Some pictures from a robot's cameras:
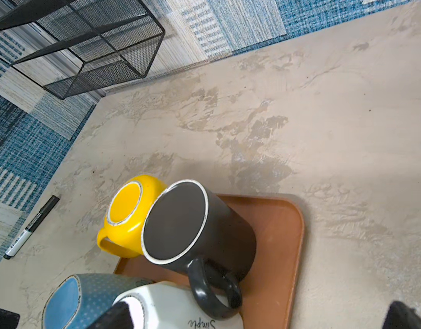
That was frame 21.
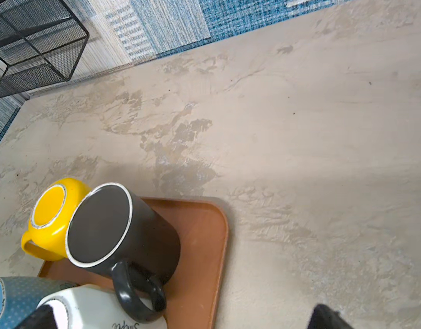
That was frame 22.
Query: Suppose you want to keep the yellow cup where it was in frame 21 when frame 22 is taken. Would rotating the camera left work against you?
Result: no
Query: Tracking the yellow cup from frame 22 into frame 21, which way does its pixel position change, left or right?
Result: right
